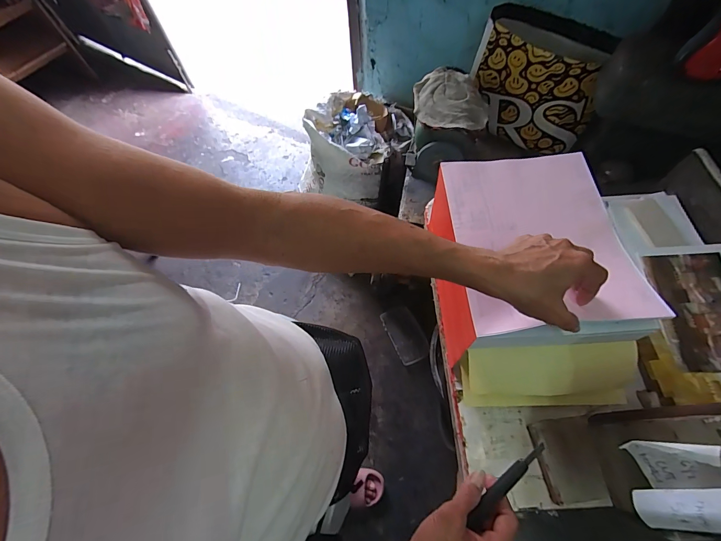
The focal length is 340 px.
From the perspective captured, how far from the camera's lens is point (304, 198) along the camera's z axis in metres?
0.334

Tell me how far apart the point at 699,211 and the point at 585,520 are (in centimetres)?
56.2

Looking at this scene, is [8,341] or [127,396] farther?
[127,396]

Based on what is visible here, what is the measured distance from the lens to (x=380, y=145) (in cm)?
118.4

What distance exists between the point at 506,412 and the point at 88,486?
521 millimetres

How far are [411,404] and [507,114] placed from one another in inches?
42.75

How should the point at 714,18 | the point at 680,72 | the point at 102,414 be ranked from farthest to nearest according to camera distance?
the point at 680,72
the point at 714,18
the point at 102,414

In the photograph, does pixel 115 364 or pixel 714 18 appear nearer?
pixel 115 364

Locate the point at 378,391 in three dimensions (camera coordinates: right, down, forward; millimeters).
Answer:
(76, 510, 1440)

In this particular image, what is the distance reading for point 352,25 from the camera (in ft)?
4.356

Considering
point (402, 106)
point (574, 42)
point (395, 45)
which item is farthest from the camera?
point (402, 106)

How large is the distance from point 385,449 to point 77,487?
1.324 metres

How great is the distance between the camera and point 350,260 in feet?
1.138

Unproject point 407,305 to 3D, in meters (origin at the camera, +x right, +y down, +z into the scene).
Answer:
(0.205, 0.154, 1.488)

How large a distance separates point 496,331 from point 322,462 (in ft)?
0.789

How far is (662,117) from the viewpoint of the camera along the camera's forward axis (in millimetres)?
702

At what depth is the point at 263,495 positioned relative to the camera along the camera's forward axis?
10.66 inches

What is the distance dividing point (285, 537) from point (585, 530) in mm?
403

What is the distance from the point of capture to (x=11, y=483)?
0.124 metres

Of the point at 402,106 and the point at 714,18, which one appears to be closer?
the point at 714,18

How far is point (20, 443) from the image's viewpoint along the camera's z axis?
12.9cm

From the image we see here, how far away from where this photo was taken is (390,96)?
135.4cm

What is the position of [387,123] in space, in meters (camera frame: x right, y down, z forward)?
(0.102, -0.544, 1.262)
